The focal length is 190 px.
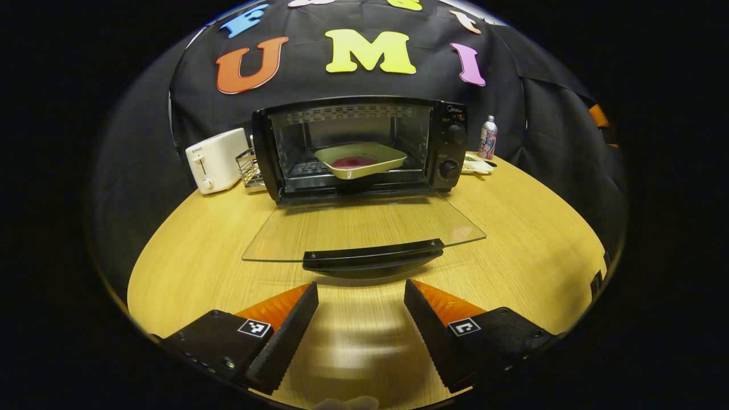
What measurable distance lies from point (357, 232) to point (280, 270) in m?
0.12

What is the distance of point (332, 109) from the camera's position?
0.693 feet

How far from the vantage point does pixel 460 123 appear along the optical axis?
0.710ft

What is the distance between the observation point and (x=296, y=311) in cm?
9.3

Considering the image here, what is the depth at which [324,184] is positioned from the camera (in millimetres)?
285

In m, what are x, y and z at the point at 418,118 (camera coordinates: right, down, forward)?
(0.085, -0.163, 0.243)

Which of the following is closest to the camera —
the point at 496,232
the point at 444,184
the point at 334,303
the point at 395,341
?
the point at 395,341

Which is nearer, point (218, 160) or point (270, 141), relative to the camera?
point (270, 141)

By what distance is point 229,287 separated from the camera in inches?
6.23

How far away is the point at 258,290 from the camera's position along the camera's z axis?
6.38 inches

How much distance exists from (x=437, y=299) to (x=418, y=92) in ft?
2.34

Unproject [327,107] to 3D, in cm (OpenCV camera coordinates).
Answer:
(-4.8, -15.3, 20.3)

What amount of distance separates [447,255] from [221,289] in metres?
0.29

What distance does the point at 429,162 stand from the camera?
0.850 ft

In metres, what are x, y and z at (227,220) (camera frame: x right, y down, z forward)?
(-0.260, 0.022, 0.277)

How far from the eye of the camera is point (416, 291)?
121mm

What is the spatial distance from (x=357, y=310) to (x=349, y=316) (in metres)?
0.01

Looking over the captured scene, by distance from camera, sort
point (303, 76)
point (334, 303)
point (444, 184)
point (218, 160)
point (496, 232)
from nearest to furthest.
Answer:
point (334, 303), point (496, 232), point (444, 184), point (218, 160), point (303, 76)

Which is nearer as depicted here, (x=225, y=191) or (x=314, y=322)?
(x=314, y=322)

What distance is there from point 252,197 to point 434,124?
381mm

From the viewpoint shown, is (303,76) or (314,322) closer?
(314,322)

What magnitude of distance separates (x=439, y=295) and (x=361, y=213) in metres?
0.19

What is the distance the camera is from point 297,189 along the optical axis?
0.28 metres
